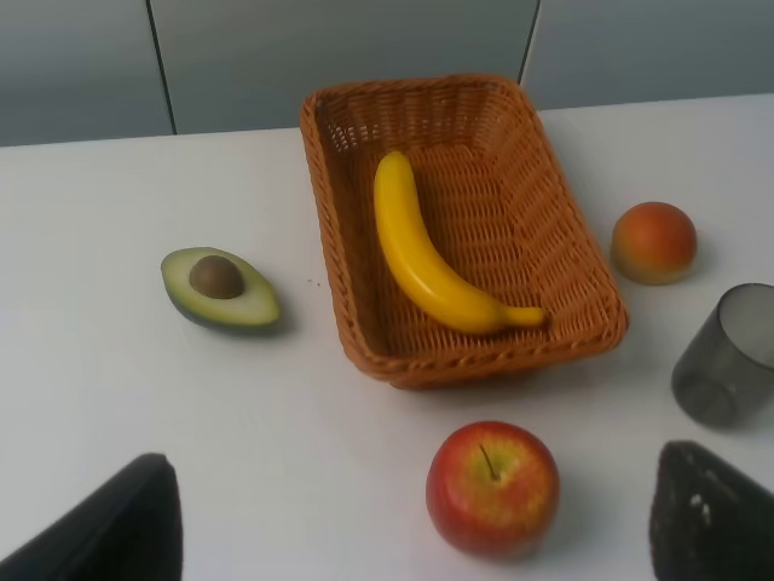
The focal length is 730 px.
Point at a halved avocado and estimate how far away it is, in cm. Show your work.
Location: (215, 289)
Edge pixels: (162, 271), (279, 310)
Size in pixels = √((279 - 162)² + (310 - 271)²) = 123 px
Real size ≈ 8.7 cm
Depth = focal length · real size / size in pixels = 730 · 8.7 / 123 = 51.6 cm
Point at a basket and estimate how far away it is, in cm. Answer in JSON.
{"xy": [501, 214], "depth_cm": 62.1}
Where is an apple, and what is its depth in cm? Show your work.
Location: (492, 478)
Edge pixels: (472, 552), (514, 426)
Size in pixels = √((514 - 472)² + (552 - 426)²) = 133 px
Real size ≈ 7.6 cm
Depth = focal length · real size / size in pixels = 730 · 7.6 / 133 = 41.7 cm
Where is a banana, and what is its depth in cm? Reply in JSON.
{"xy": [437, 289], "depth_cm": 52.4}
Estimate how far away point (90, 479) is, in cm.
46.9
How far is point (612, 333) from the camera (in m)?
0.489
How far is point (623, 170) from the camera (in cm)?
69.0
